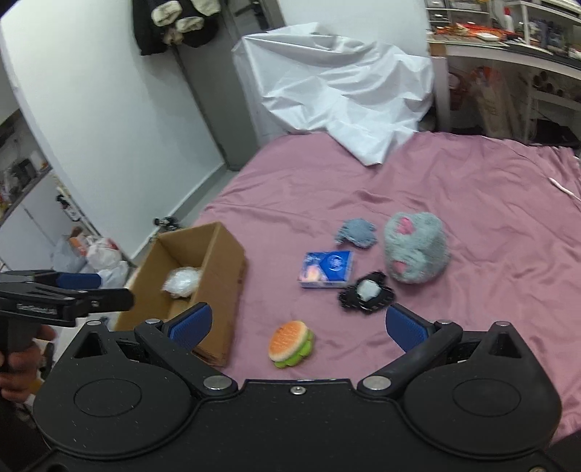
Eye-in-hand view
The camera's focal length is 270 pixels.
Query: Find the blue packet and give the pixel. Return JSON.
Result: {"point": [326, 269]}
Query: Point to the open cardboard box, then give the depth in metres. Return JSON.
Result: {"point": [225, 261], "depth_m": 0.383}
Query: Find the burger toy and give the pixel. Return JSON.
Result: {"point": [290, 344]}
